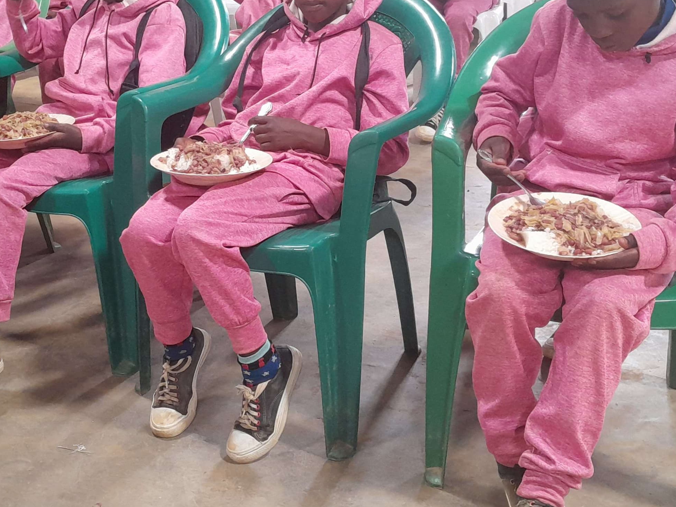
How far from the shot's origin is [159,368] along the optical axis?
7.87 feet

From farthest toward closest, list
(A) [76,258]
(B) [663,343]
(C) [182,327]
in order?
(A) [76,258], (B) [663,343], (C) [182,327]

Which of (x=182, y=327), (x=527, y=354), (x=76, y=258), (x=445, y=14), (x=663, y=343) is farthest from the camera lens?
(x=445, y=14)

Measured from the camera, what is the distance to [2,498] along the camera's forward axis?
1867 mm

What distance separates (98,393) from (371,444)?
713 millimetres

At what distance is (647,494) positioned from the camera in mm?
1901

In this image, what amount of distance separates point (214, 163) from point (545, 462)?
36.0 inches

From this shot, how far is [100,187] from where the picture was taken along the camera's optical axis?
2212 mm

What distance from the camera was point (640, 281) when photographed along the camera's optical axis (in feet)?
5.30

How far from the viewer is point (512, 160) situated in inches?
75.9

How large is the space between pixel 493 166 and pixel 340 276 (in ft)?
1.29

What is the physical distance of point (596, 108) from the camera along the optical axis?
1835 mm

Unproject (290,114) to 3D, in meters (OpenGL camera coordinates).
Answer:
(-0.12, 0.34, -2.19)

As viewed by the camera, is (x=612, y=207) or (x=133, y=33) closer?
(x=612, y=207)

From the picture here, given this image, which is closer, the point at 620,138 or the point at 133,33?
the point at 620,138

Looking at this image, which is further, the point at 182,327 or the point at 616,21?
the point at 182,327

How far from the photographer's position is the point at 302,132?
205cm

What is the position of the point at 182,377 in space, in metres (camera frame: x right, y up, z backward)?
(-0.37, -0.29, -2.13)

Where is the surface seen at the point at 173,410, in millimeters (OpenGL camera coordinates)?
(-384, -366, -2097)

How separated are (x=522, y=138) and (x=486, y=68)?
174mm

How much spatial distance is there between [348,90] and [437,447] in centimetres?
86

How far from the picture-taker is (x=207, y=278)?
1.90 metres

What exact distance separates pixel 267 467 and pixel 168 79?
1.02 m
